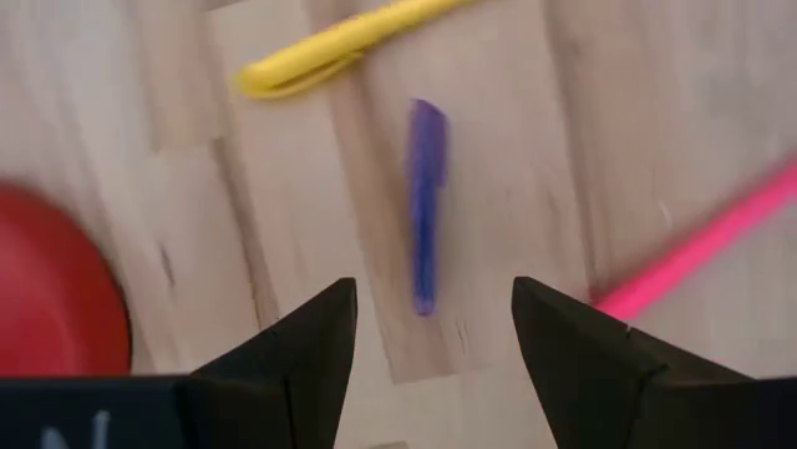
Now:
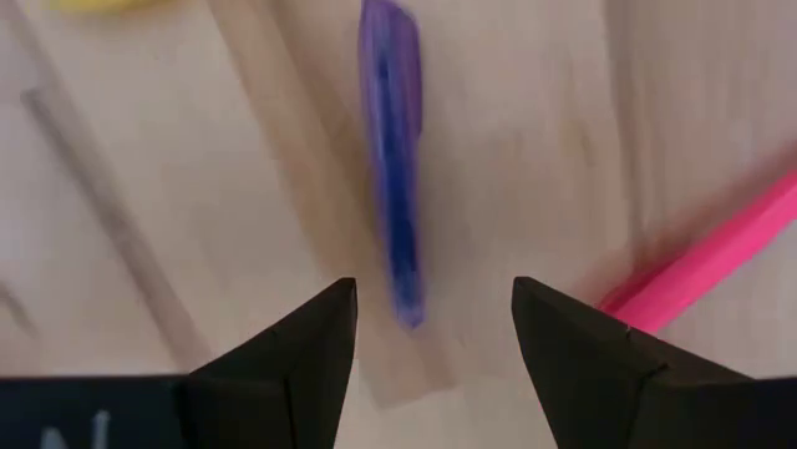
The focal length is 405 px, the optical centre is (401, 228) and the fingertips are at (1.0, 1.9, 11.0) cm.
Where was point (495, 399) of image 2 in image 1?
[488, 388]
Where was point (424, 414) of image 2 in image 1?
[431, 394]
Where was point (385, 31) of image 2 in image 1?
[425, 121]
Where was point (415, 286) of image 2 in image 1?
[429, 285]
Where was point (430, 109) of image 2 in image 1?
[450, 171]
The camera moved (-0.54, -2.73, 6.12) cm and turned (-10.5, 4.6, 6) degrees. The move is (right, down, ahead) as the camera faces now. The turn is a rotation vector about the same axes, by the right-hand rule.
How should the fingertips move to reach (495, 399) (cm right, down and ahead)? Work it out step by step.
In image 1: (488, 388)
Lens distortion: small
With the camera's turn undone = (488, 388) rotated by (10.5, -4.6, -6) degrees = (462, 298)
Parallax in y = 298 − 399 = -101 px
Pixels from centre = 298 − 228 = 70 px
Depth = (focal length × move down − pixels from centre × move ahead) ÷ parallax = (405 × (-2.73) − 70 × 6.12) ÷ (-101) = (-1105.65 − 428.4) ÷ (-101) = -1534.05 ÷ (-101) = 15.2 cm
Right of the camera = (x − centre x) × depth ÷ focal length = (495 − 401) × 15.2 ÷ 405 = 3.5 cm
Down from the camera = (y − centre y) × depth ÷ focal length = (399 − 228) × 15.2 ÷ 405 = 6.4 cm
Offset = (right, down, depth) − fingertips = (3.5, 6.4, 15.2) − (1.0, 1.9, 11.0) = (2.5, 4.5, 4.2) cm
Would closing now pinch that exact spot? no
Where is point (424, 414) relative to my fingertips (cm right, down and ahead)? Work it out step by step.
In image 1: (431, 394)
Lens distortion: small
With the camera's turn undone = (431, 394) rotated by (10.5, -4.6, -6) degrees = (410, 310)
Parallax in y = 310 − 414 = -104 px
Pixels from centre = 310 − 228 = 82 px
Depth = (focal length × move down − pixels from centre × move ahead) ÷ parallax = (405 × (-2.73) − 82 × 6.12) ÷ (-104) = (-1105.65 − 501.84) ÷ (-104) = -1607.49 ÷ (-104) = 15.5 cm
Right of the camera = (x − centre x) × depth ÷ focal length = (424 − 401) × 15.5 ÷ 405 = 0.9 cm
Down from the camera = (y − centre y) × depth ÷ focal length = (414 − 228) × 15.5 ÷ 405 = 7.1 cm
Offset = (right, down, depth) − fingertips = (0.9, 7.1, 15.5) − (1.0, 1.9, 11.0) = (-0.1, 5.2, 4.5) cm
Would closing now pinch that exact spot? no
